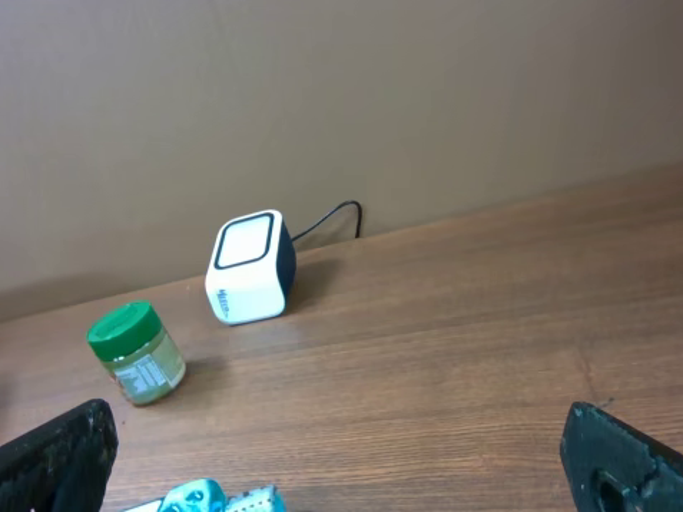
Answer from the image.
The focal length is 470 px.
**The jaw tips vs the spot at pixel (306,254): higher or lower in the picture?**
Lower

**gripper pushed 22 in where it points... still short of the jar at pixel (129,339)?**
No

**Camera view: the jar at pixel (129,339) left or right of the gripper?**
left

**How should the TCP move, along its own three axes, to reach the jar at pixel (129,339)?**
7.7 in left; 7.0 in down; 11.1 in forward

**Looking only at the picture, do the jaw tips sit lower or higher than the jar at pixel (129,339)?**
Lower

